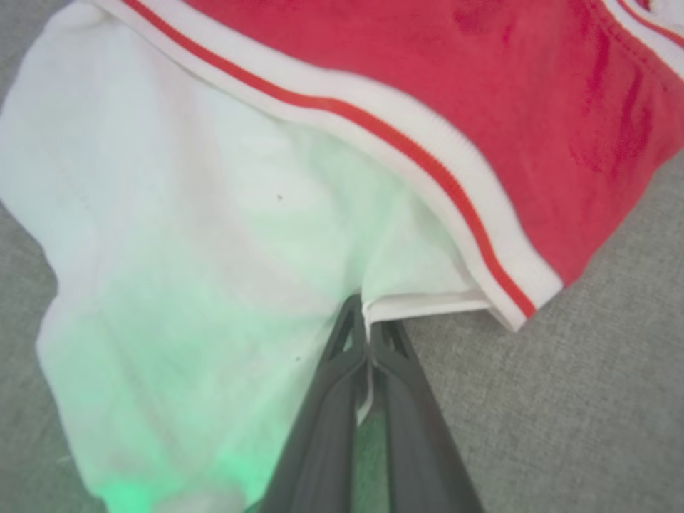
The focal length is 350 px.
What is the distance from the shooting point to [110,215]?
0.11 metres

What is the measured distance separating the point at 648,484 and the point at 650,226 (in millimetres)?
72

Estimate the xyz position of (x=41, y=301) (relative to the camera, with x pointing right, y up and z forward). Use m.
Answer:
(-0.091, -0.014, 0.111)

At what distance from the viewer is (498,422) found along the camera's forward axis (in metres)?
0.09

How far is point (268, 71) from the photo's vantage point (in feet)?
0.36

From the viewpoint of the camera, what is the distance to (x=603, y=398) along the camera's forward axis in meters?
0.09

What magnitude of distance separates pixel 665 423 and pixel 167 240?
15.0cm

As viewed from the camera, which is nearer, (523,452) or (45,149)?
(523,452)

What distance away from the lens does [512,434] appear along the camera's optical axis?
90 mm

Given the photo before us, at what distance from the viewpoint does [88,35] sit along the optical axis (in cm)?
11.9

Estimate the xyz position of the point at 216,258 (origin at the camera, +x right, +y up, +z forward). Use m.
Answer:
(-0.035, -0.001, 0.102)

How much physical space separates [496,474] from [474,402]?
0.063 feet

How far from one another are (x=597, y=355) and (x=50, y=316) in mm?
157

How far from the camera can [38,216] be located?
117 mm

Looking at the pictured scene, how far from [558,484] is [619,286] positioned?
0.06 metres

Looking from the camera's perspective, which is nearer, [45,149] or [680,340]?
[680,340]

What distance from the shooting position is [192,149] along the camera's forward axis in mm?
111

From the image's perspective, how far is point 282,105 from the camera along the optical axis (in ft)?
0.35

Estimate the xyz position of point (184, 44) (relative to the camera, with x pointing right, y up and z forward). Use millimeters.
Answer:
(-51, 69, 115)

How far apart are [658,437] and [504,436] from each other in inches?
1.76
